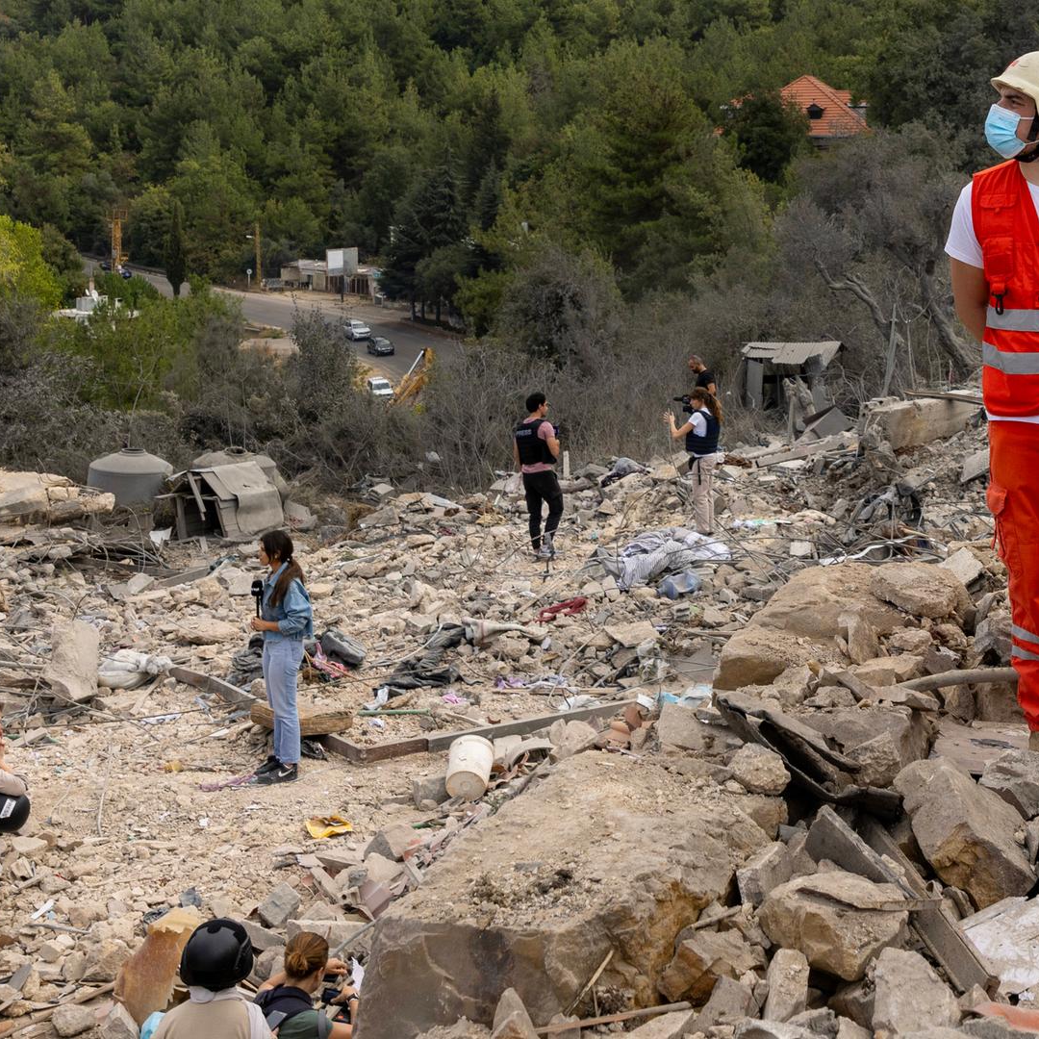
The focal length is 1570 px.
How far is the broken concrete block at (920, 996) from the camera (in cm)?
366.8
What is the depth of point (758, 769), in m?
4.824
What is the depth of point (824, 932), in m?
3.998
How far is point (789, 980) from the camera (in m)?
3.910
